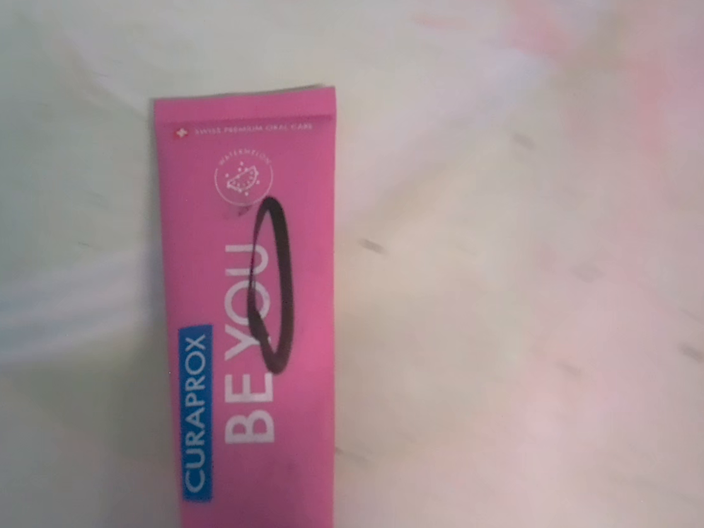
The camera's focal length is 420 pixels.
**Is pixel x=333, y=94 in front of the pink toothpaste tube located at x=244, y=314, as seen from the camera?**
No

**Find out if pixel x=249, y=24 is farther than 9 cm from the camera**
Yes

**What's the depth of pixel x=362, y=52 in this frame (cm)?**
11.7

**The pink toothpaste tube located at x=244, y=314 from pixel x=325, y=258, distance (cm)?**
2.2

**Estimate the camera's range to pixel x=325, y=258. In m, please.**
0.096

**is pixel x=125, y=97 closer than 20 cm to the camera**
Yes

